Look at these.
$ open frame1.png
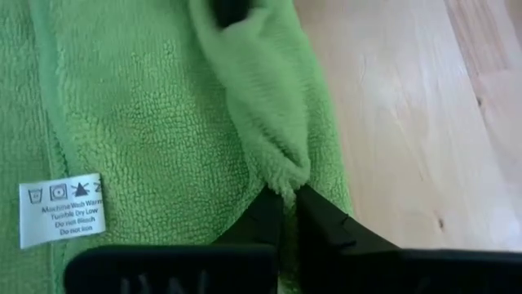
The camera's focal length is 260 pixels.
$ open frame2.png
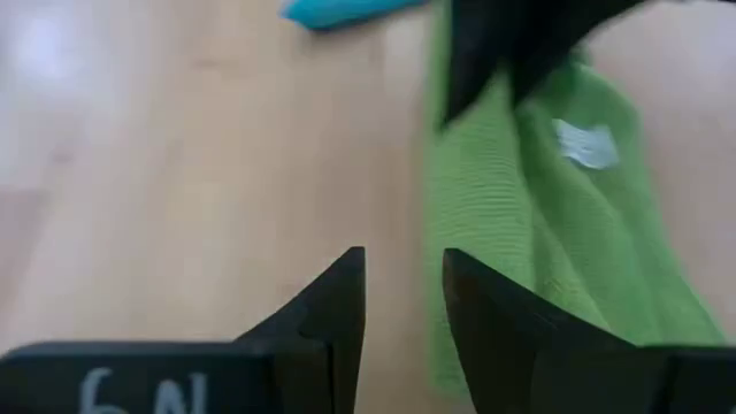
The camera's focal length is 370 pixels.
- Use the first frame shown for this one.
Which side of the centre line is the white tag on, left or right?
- Left
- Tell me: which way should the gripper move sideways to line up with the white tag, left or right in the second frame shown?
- Right
